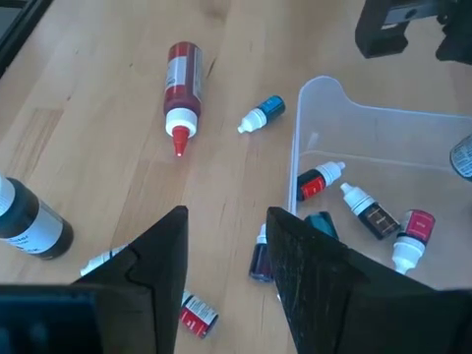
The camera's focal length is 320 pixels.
Q1. Quick one: is the small red bottle near column 183, row 88 right or left of the gripper in the frame? Return JSON.
A1. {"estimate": "left"}

Q2. Looking at the image, is the small teal bottle near column 270, row 108 to the left or to the right of the gripper's fingertips? Return JSON.
A2. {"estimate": "right"}

